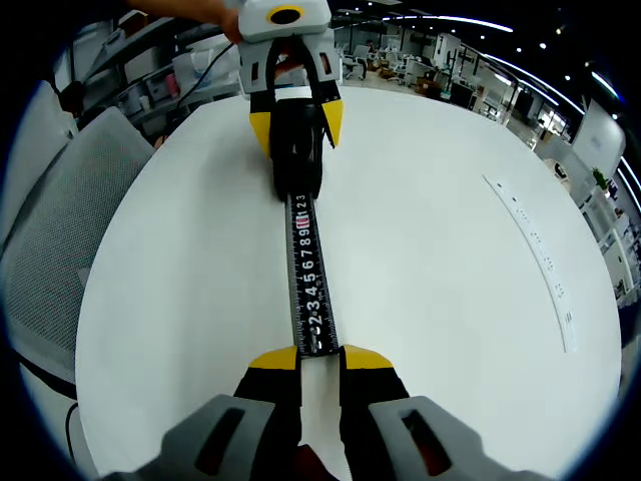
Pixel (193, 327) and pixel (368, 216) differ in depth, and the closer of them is pixel (193, 327).
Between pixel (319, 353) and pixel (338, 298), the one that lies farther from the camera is pixel (338, 298).
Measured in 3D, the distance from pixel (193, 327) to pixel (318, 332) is 9 centimetres.
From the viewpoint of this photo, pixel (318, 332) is 12 centimetres away.
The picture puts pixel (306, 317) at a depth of 13 centimetres.
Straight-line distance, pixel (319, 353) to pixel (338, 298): 4 centimetres.
